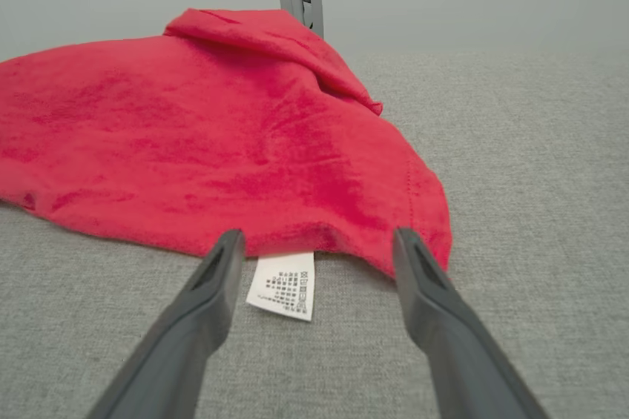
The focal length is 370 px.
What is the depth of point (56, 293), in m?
0.153
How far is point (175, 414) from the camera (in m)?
0.062
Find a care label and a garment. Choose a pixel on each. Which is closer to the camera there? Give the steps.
Care label: at (281, 285), depth ≈ 14.6 cm
Garment: at (196, 131), depth ≈ 21.1 cm
Compare the depths: 14.6 < 21.1
Closer: care label
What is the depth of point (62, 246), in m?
0.172
